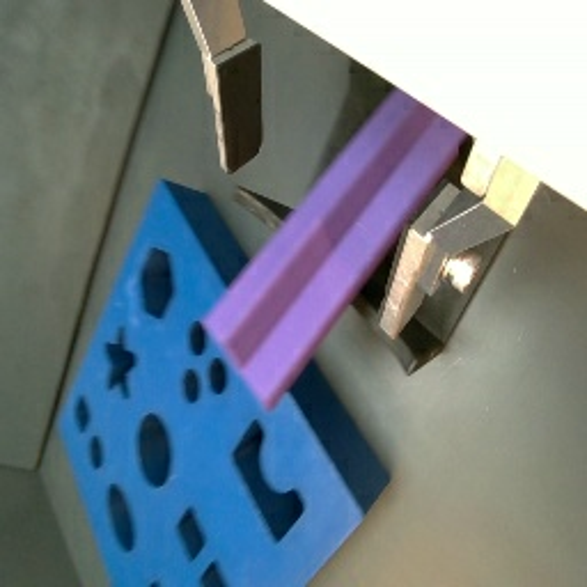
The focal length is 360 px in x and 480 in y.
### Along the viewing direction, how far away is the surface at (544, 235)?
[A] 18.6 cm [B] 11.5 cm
A

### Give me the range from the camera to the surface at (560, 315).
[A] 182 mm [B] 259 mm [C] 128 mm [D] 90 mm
A

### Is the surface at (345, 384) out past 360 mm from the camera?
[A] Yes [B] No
B

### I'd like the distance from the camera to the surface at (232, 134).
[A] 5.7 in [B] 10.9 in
A

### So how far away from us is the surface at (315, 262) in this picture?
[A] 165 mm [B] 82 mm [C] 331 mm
A

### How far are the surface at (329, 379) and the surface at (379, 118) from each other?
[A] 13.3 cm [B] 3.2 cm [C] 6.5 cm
A

